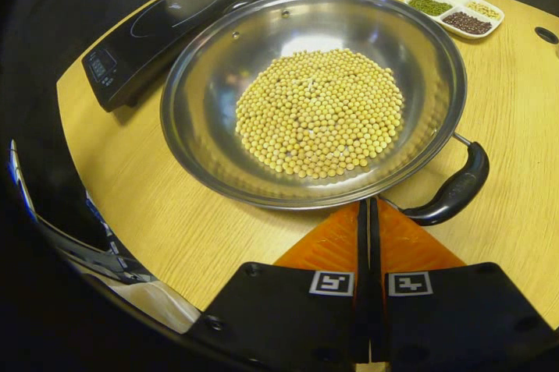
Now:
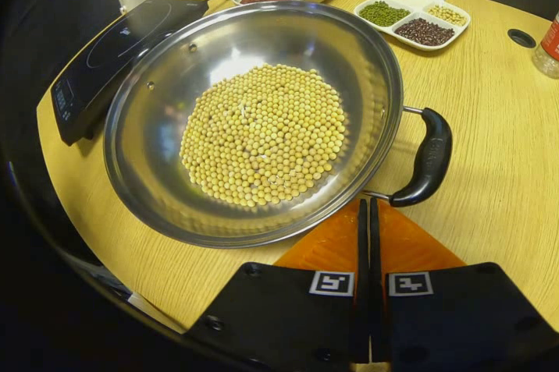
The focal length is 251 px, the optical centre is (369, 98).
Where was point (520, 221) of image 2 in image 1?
[554, 181]
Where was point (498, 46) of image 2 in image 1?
[527, 40]
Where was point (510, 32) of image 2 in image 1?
[536, 29]
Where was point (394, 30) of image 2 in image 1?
[442, 20]
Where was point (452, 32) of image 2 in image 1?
[490, 25]
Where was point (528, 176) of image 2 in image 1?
[557, 145]
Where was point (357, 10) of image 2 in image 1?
[406, 1]
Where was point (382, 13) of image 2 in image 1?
[428, 5]
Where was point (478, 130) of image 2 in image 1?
[516, 105]
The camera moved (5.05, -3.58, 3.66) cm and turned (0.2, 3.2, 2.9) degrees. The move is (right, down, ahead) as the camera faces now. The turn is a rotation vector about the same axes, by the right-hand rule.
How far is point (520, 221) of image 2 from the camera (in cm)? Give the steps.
Same point in image 1: (554, 181)
Lens distortion: too large to triangulate
Estimated depth: about 17.1 cm
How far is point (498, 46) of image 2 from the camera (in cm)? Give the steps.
Same point in image 1: (527, 40)
Lens distortion: too large to triangulate
Estimated depth: about 35.2 cm
